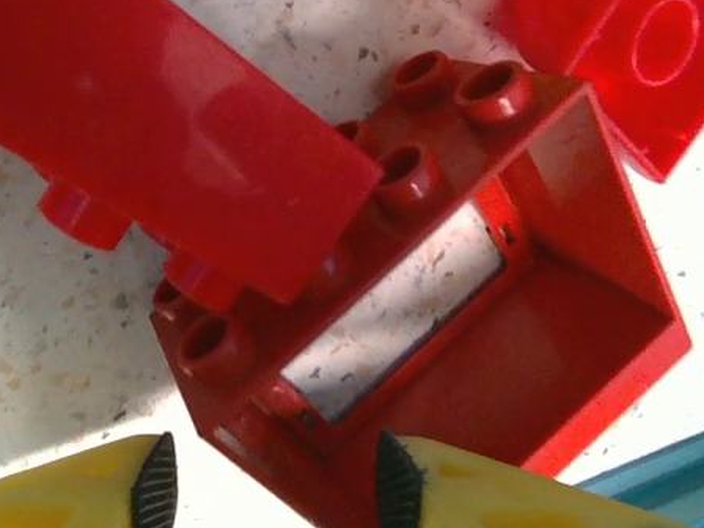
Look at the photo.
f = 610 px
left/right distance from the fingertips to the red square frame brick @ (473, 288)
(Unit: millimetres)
right: 39 millimetres

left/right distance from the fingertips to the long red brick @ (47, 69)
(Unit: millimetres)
left: 20 millimetres

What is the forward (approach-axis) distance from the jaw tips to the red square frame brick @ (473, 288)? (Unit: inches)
1.5 inches

